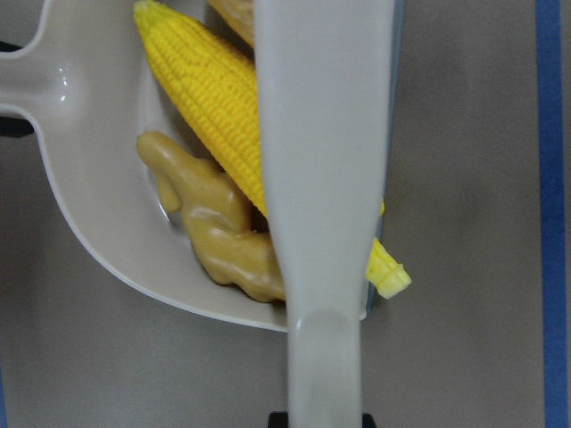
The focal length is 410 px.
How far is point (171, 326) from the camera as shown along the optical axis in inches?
10.44

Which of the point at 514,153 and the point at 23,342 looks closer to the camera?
the point at 514,153

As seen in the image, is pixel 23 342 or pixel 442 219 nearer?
pixel 442 219

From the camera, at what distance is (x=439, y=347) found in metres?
0.213

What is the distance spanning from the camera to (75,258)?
287mm

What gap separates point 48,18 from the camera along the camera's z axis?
7.59 inches

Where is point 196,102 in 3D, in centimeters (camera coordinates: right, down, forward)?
(-4.3, -5.2, 19.7)

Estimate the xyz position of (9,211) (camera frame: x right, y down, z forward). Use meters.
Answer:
(-0.204, -0.001, 0.303)

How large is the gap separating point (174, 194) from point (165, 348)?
4.25 inches

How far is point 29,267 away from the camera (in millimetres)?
302

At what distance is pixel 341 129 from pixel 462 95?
11.8 cm

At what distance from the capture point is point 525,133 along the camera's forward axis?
0.191 meters

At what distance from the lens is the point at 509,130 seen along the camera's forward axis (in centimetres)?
19.3

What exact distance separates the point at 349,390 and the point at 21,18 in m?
0.318

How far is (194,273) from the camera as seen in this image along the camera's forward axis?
22.0 cm

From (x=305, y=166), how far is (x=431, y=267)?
0.127 m

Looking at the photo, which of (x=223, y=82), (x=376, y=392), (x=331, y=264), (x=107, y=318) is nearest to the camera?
(x=331, y=264)

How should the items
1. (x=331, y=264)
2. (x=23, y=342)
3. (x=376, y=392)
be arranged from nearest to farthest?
(x=331, y=264)
(x=376, y=392)
(x=23, y=342)

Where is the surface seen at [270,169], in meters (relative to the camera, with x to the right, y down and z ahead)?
(-0.004, -0.012, 0.112)

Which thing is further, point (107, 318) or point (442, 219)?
point (107, 318)

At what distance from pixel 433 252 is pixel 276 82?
13.8 centimetres

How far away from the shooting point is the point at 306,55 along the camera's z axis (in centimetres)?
10.6

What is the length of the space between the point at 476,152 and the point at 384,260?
74 millimetres
